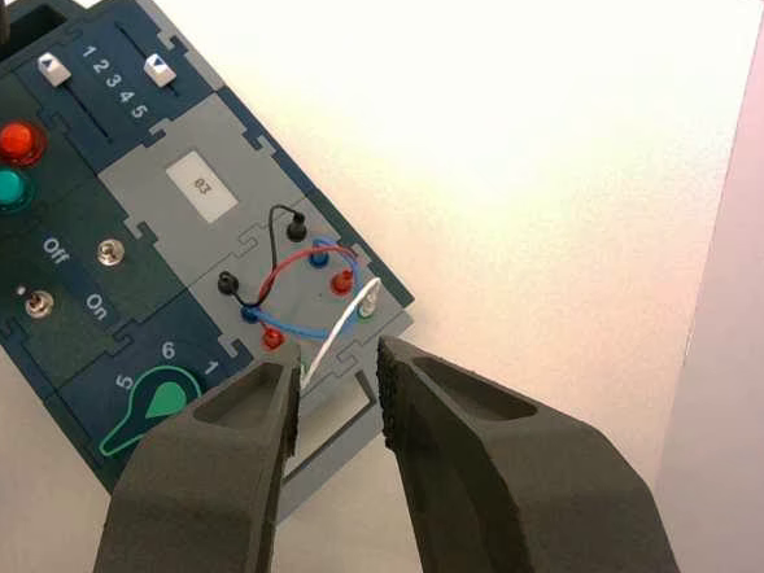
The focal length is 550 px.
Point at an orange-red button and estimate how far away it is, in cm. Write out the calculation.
Location: (22, 141)
Opposite edges: (21, 122), (21, 166)
Span in the image = 166 - 122 = 44 px
Actual span: about 2.9 cm
Depth = focal length * actual span / span in the image = 550 * 2.9 / 44 = 36.2 cm
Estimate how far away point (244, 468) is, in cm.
7.4
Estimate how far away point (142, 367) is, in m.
0.34
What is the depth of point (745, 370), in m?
0.39
